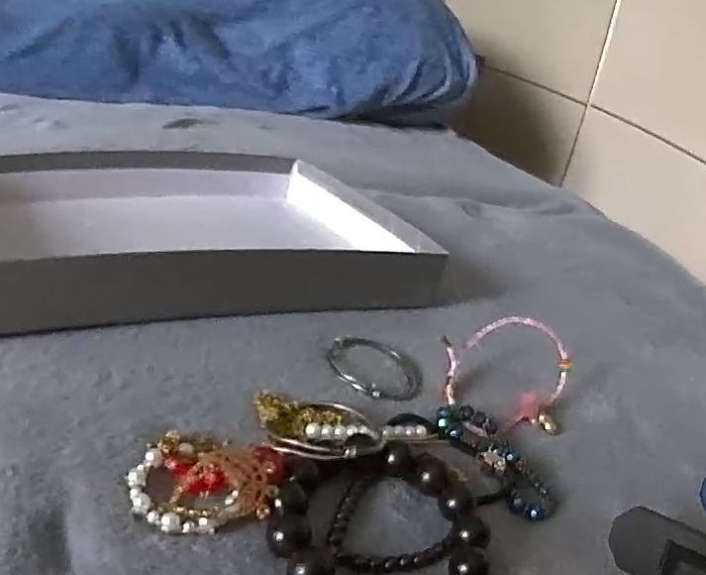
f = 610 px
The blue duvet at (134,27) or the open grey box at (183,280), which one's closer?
the open grey box
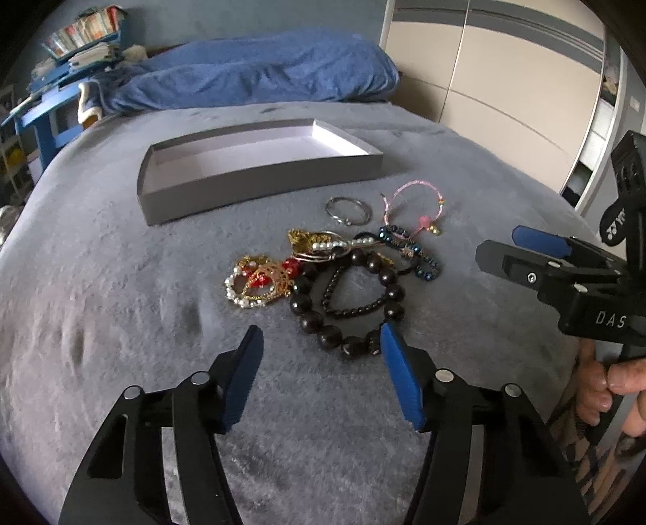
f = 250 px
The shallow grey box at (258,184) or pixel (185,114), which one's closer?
the shallow grey box at (258,184)
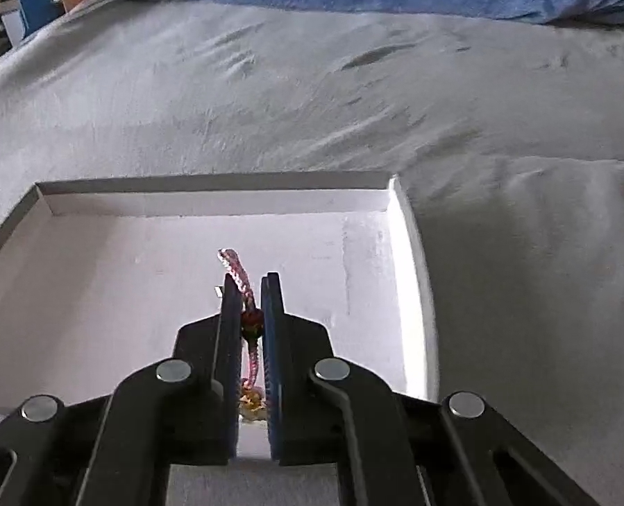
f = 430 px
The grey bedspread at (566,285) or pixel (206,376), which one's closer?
pixel (206,376)
